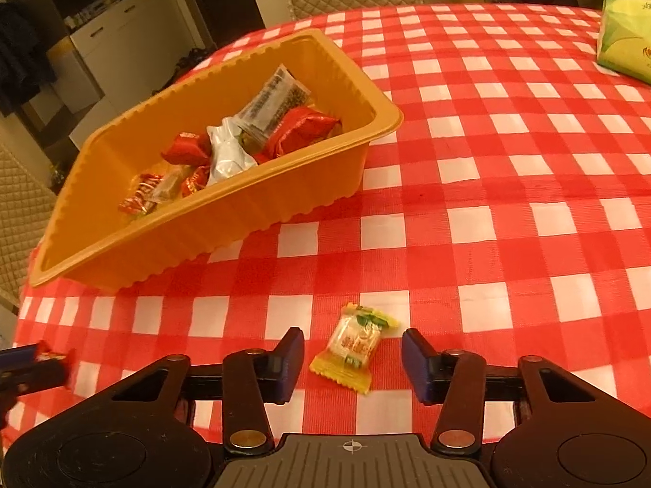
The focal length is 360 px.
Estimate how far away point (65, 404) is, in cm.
19.5
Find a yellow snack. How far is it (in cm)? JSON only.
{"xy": [343, 363], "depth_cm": 17.6}
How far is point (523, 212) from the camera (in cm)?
20.9
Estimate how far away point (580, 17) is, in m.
0.39
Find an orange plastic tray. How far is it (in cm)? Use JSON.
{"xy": [97, 245], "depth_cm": 17.6}
